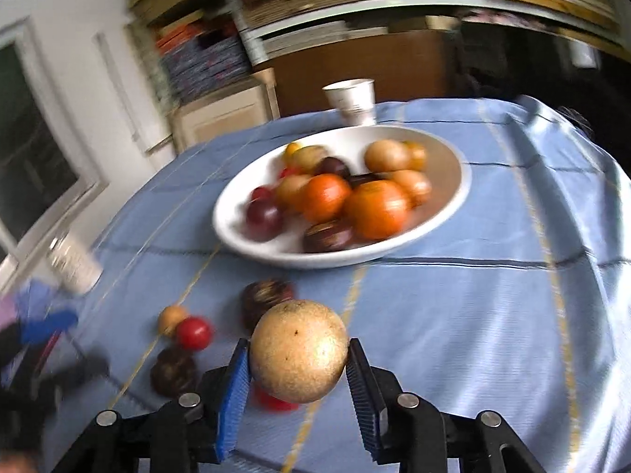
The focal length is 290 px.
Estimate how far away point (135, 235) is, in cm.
40.8
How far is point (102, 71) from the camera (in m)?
0.935
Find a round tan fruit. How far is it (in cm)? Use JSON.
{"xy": [298, 350], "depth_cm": 10.5}
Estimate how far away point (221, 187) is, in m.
0.420
